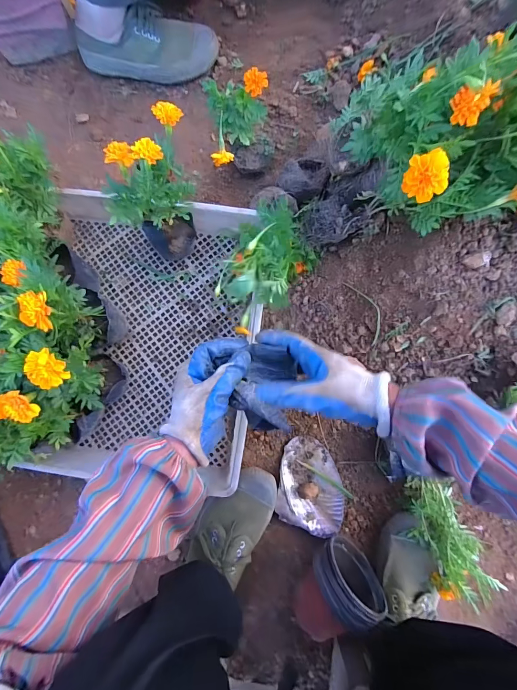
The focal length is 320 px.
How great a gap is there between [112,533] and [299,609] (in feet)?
1.022

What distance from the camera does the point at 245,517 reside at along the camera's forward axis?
18.12 inches

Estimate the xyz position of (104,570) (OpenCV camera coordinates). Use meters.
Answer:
(-0.131, 0.192, 0.275)

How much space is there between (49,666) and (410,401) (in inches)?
12.96

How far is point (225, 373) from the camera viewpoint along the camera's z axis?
344 millimetres

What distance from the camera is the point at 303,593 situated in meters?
0.449

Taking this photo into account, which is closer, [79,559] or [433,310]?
[79,559]

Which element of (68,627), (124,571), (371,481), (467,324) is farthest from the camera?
(371,481)

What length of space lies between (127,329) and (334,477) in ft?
1.326

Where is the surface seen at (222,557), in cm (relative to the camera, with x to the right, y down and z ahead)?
(-4.8, 28.8, 43.7)

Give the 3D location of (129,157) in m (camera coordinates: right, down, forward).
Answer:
(-0.132, -0.191, 0.328)

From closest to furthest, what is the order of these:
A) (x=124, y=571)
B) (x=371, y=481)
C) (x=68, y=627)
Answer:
(x=68, y=627)
(x=124, y=571)
(x=371, y=481)

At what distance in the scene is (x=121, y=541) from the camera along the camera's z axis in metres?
0.279

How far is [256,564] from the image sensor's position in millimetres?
497

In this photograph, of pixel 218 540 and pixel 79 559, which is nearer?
pixel 79 559

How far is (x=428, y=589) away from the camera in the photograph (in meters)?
0.448

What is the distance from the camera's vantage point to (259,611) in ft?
1.608

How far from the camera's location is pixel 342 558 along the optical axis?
0.471 meters

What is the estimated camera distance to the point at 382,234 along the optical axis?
481mm

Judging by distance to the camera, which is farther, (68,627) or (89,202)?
(89,202)

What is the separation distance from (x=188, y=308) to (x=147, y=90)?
1.310 feet

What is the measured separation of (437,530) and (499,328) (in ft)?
0.975

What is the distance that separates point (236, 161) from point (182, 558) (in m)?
0.634
